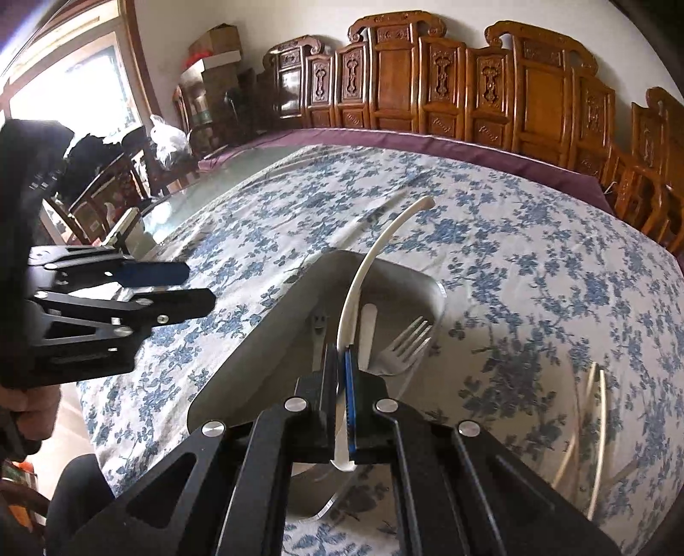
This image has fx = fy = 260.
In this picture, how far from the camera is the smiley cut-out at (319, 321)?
256 mm
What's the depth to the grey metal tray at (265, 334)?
208 mm
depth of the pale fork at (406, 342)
223 mm
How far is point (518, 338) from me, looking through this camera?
209 mm
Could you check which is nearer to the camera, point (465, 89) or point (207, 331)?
point (207, 331)
